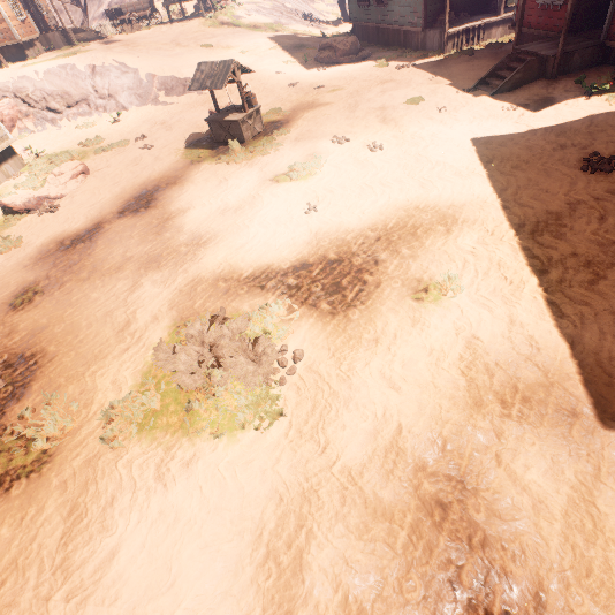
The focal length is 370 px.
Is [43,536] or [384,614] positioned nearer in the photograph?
[384,614]

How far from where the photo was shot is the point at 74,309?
7.65 meters

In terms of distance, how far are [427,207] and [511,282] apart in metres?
2.76

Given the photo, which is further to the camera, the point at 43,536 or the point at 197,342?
the point at 197,342

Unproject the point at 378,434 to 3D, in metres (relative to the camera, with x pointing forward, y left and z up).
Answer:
(4.48, -0.87, -1.55)

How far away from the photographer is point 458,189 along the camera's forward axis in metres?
8.06

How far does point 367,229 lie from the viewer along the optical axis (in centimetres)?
760

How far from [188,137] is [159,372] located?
11627 mm

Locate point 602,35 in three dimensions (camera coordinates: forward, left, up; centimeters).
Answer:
(1094, -938, 865)

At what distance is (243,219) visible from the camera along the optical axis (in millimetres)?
8839

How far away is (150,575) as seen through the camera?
395 centimetres

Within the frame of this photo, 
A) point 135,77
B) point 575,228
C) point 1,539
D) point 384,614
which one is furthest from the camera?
point 135,77

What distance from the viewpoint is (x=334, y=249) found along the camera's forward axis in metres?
7.34

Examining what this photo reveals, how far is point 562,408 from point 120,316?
7.26 metres

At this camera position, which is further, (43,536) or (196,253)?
(196,253)

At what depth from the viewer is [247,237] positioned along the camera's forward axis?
8209 millimetres

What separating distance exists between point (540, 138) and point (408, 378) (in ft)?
26.8

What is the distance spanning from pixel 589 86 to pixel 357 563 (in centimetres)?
1361

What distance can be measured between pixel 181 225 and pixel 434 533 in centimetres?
846

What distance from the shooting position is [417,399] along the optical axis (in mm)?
4688

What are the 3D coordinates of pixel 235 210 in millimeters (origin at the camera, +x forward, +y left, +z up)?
(9283, 1767, 2432)

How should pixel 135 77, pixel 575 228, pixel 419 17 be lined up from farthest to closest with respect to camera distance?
pixel 135 77 → pixel 419 17 → pixel 575 228

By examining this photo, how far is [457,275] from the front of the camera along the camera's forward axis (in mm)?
5797
